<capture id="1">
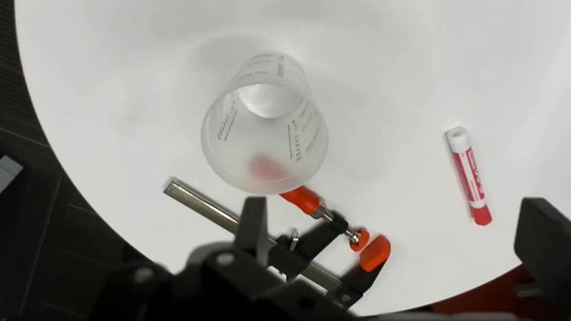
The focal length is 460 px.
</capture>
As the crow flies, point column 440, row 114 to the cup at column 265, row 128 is 170 millimeters.
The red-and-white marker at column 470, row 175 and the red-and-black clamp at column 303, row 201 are 170 millimeters apart.
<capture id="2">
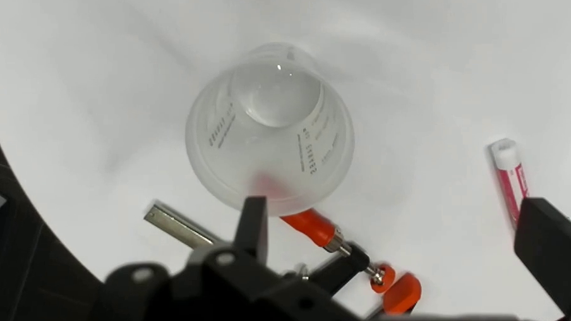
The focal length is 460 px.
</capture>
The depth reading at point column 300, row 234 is 408 millimeters.
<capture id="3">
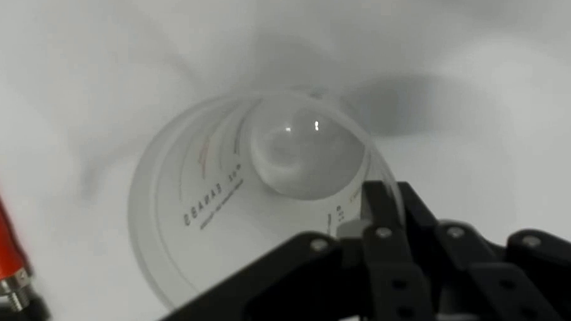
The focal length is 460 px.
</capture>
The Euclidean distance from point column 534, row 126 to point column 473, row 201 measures 51 millimeters.
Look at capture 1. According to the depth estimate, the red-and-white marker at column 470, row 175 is 459 millimeters from the camera.
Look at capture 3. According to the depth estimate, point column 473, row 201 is 254 millimeters from the camera.
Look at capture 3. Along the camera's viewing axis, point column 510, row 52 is 227 millimeters out.
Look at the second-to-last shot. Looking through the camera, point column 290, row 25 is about 333 millimeters away.
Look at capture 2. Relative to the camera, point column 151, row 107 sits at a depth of 358 millimeters.
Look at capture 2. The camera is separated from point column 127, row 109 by 358 millimeters.
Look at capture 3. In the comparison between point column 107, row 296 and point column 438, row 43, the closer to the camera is point column 438, row 43.
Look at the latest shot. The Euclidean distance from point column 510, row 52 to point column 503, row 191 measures 75 millimeters.
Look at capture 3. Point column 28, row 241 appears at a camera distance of 301 millimeters.
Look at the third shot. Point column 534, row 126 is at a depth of 237 millimeters.
